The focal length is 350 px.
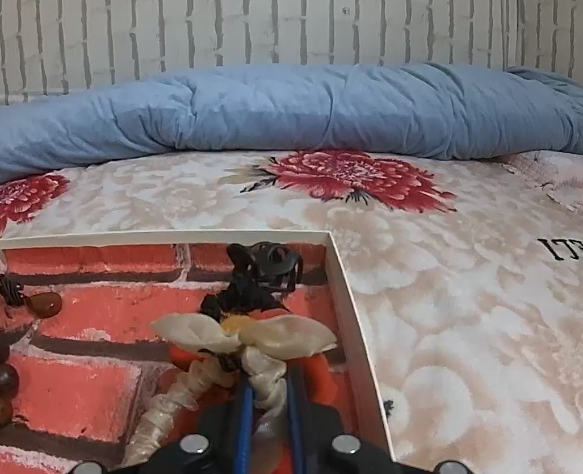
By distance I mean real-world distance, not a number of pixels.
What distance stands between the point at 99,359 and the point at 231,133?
470mm

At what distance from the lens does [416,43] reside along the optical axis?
3.065 feet

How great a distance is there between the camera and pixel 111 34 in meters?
0.808

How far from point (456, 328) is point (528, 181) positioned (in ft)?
1.767

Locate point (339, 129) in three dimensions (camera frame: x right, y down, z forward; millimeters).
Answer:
(85, -190, 594)

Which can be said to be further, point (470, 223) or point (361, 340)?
point (470, 223)

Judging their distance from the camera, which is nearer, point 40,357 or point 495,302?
point 40,357

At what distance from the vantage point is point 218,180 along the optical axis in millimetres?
474

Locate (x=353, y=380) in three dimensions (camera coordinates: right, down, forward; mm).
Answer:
(36, 78, 180)

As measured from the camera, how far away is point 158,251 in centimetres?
27.6

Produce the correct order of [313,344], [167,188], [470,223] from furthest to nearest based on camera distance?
[167,188]
[470,223]
[313,344]

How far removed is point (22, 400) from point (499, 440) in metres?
0.282

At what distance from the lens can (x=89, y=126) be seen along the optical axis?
1.786ft

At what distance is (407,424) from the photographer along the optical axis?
0.161 m

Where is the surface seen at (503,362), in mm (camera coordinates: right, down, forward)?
(144, 78, 192)

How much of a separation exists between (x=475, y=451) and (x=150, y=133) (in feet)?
2.062

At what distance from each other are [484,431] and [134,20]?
113.5cm

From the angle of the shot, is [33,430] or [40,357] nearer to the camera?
[33,430]

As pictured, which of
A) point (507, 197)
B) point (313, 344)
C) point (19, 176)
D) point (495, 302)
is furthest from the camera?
point (19, 176)

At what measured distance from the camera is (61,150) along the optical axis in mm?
542

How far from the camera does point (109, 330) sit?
0.211 metres

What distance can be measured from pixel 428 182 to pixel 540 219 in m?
0.185

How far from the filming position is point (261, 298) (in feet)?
0.711
